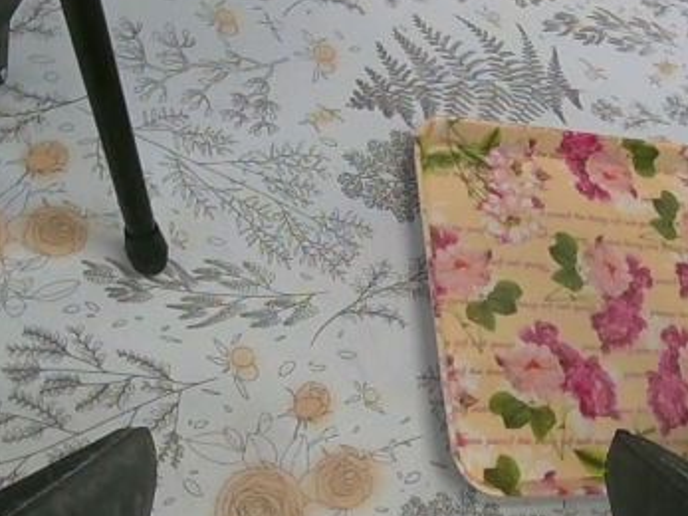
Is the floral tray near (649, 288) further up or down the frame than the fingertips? up
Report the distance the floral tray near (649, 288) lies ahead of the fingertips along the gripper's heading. 23.6 cm
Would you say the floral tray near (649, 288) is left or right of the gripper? right
